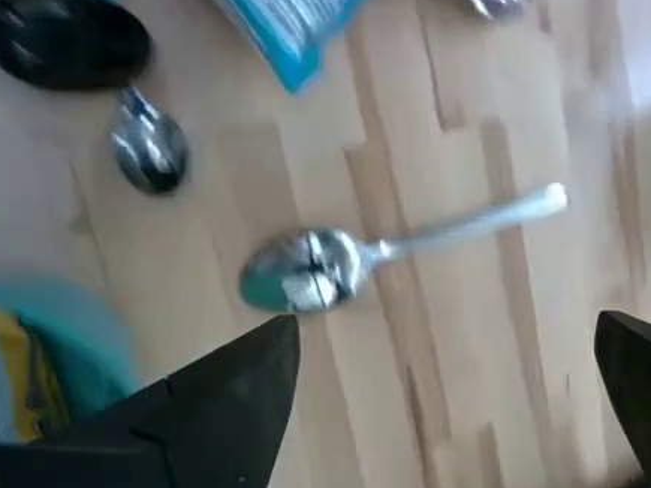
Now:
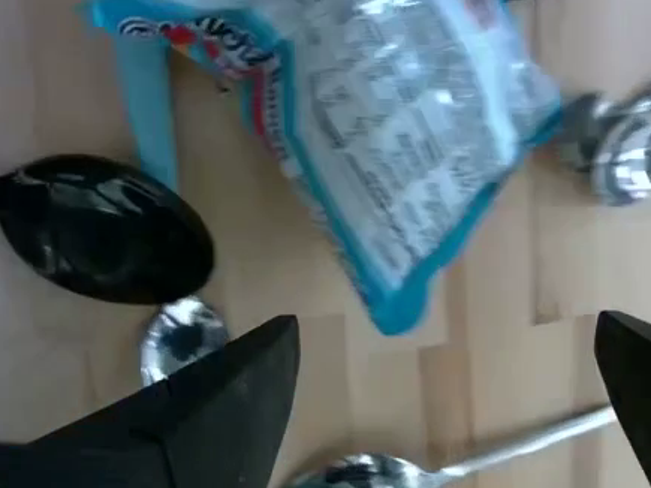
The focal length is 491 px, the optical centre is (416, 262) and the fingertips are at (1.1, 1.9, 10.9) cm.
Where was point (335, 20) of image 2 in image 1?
out of view
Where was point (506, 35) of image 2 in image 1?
out of view
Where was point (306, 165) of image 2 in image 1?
out of view
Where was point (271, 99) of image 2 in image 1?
out of view
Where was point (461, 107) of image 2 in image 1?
out of view
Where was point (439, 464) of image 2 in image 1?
[375, 239]
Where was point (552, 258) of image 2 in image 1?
[449, 70]
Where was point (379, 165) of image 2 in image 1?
out of view
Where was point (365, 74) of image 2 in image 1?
out of view
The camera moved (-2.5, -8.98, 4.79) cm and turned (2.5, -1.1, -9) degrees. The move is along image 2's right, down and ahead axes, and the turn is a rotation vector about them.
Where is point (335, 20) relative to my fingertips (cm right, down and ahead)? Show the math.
Match in image 1: out of view, so can't triangulate
Depth ≈ 12.8 cm
Right of the camera = (x − centre x) × depth ÷ focal length = (335 − 416) × 12.8 ÷ 491 = -2.1 cm
Down from the camera = (y − centre y) × depth ÷ focal length = (20 − 262) × 12.8 ÷ 491 = -6.3 cm
From the fingertips = (right, down, depth) − fingertips = (-2.1, -6.3, 12.8) − (1.1, 1.9, 10.9) = (-3.2, -8.2, 1.9) cm
Between the fingers? no
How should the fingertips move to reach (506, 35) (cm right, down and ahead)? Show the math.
Match in image 1: out of view, so can't triangulate
Depth ≈ 15.6 cm
Right of the camera = (x − centre x) × depth ÷ focal length = (506 − 416) × 15.6 ÷ 491 = 2.9 cm
Down from the camera = (y − centre y) × depth ÷ focal length = (35 − 262) × 15.6 ÷ 491 = -7.2 cm
From the fingertips = (right, down, depth) − fingertips = (2.9, -7.2, 15.6) − (1.1, 1.9, 10.9) = (1.8, -9.1, 4.7) cm
Between the fingers? no
